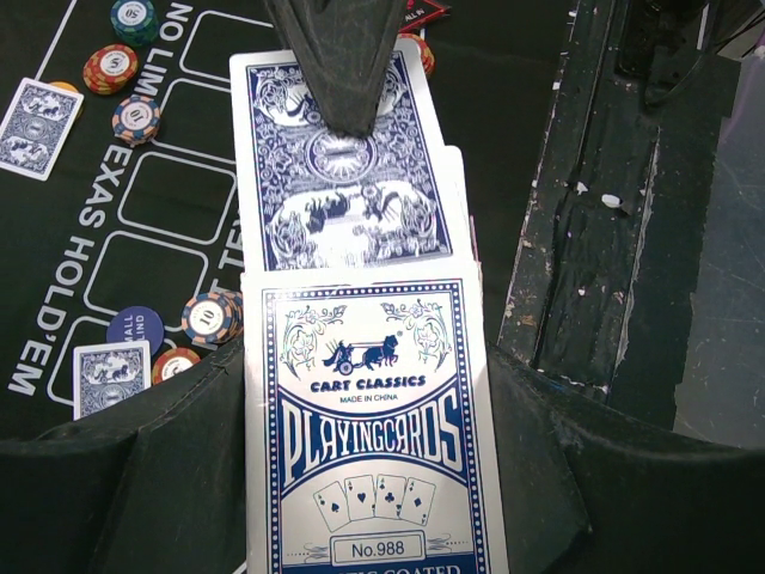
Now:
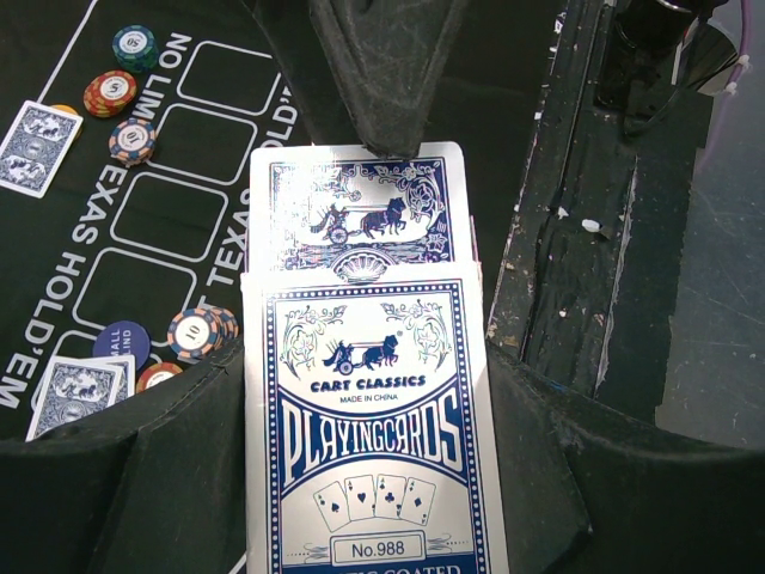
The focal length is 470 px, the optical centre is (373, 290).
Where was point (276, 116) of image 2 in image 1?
hidden
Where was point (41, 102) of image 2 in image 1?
[39, 79]
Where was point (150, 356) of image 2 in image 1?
[164, 342]
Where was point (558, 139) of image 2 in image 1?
[577, 110]
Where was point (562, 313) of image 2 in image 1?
[581, 292]
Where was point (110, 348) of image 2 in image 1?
[124, 334]
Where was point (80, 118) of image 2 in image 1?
[81, 96]
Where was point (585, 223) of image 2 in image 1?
[604, 198]
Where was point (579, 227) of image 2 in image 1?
[598, 203]
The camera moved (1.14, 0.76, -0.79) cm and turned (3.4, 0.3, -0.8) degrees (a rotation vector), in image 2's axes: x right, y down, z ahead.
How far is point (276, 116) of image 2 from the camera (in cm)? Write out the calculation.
Same point in image 1: hidden, so can't triangulate
Depth ≈ 45.6 cm
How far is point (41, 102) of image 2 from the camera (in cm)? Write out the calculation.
Same point in image 1: (39, 79)
Lens distortion: small
Corrected for the turn = (39, 79) rotated by (-3.4, -0.3, 0.8) degrees = (46, 106)
Shift in x = 46 - 41 = 5 px, too small to triangulate
Depth ≈ 45.5 cm
